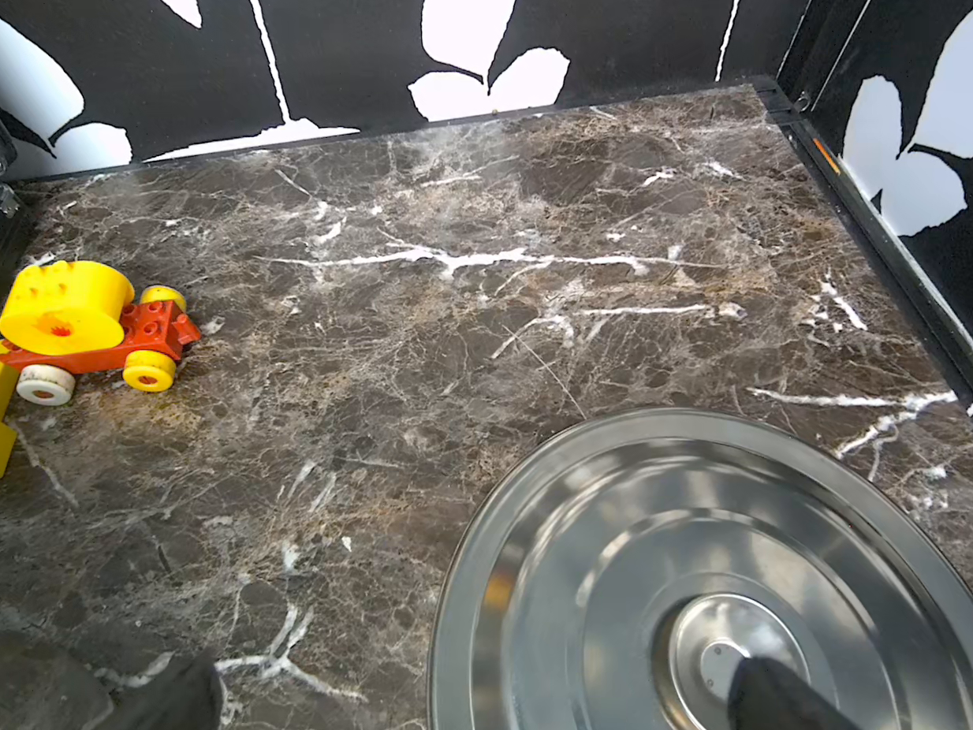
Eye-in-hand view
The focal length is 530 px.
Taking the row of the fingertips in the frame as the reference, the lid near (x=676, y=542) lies above it.
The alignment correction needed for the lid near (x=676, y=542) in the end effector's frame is 10.1 centimetres right and 9.7 centimetres down.
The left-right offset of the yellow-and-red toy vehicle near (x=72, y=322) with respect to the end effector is 22.5 centimetres left.
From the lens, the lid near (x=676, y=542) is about 26.1 centimetres away.
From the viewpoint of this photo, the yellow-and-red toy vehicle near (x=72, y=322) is 29.9 centimetres away.
